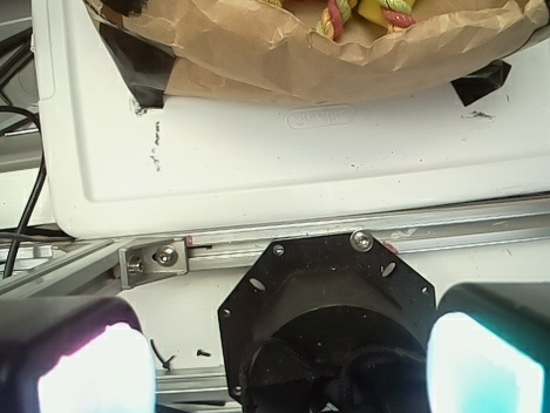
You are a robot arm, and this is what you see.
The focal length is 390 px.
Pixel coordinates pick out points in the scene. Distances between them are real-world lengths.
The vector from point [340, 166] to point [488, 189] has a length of 11.0 cm.
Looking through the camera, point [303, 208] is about 28.6 cm away.
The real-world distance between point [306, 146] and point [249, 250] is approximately 8.7 cm.
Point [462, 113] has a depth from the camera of 27.7 cm.
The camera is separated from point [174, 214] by 28.6 cm.
